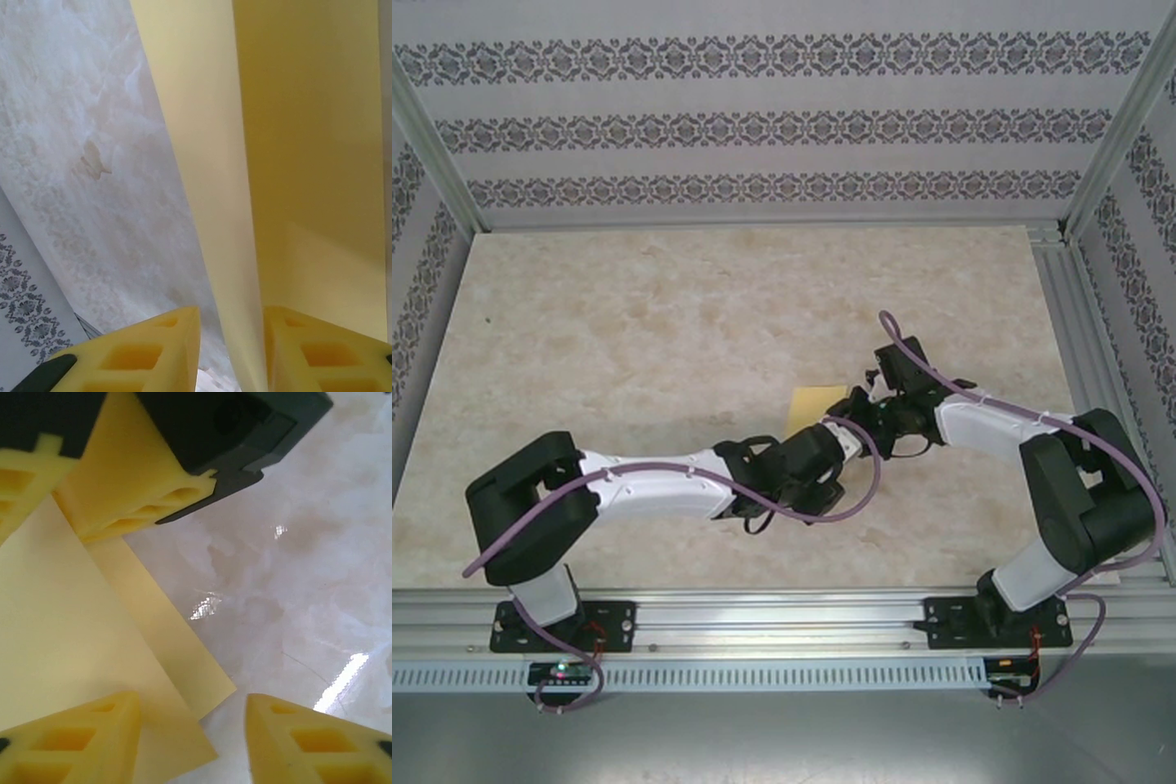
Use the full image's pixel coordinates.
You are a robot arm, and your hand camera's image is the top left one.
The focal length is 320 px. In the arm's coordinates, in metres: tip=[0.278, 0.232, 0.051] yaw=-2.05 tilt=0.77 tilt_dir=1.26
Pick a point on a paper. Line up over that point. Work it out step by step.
Paper: pixel (312, 163)
Where the gripper would land: (297, 261)
Error right in the image ≈ -0.001 m
Error up in the image ≈ 0.038 m
Image right, in the arm's axes = (cos(yaw), sin(yaw)) = (cos(-2.05), sin(-2.05)) = (-0.461, -0.887)
Image up, in the arm's axes = (-sin(yaw), cos(yaw)) = (0.887, -0.461)
Move = error right × image right + error up × image up = -0.001 × (-0.461, -0.887) + 0.038 × (0.887, -0.461) = (0.034, -0.017) m
New position = tip + move = (0.278, 0.232) + (0.034, -0.017) = (0.312, 0.215) m
Distance to move = √(0.034² + (-0.017)²) = 0.038 m
Lined up already (within 0.02 m)? 0.038 ≥ 0.02, so no
